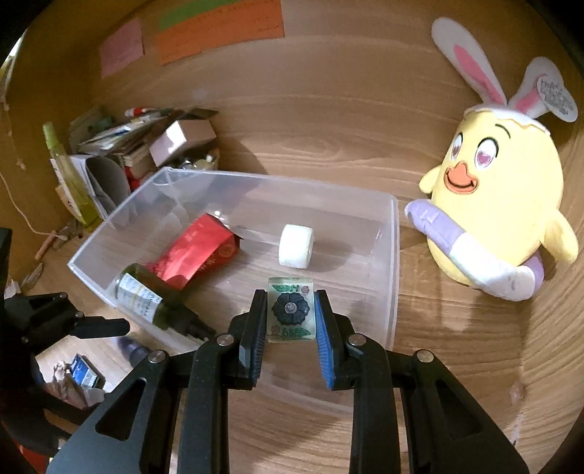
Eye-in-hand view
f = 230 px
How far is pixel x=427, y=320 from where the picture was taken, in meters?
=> Approximately 0.167 meters
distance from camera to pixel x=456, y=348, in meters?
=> Approximately 0.142 meters
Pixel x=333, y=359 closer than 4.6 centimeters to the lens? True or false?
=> False
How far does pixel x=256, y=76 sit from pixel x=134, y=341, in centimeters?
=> Approximately 32.8 centimeters
